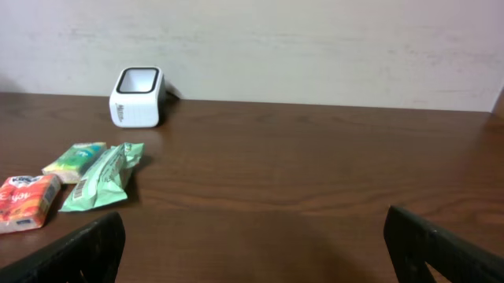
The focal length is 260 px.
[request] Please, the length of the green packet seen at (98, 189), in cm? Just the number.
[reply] 10.5
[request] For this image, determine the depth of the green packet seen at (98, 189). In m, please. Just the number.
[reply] 0.298
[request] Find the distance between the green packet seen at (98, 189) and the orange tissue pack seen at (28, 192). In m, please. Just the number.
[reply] 0.081
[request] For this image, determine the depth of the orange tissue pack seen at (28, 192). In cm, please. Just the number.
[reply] 29.6
